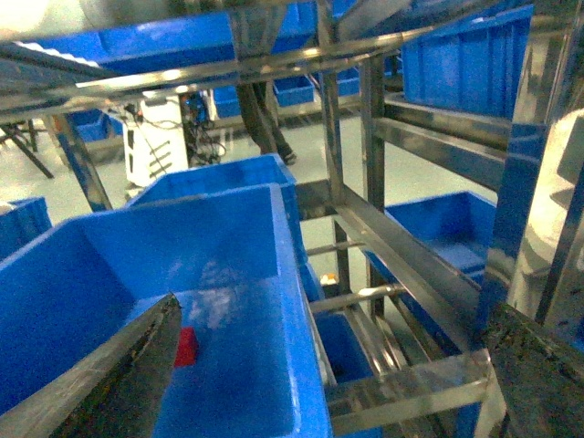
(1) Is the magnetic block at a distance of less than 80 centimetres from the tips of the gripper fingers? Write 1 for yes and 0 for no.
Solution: 1
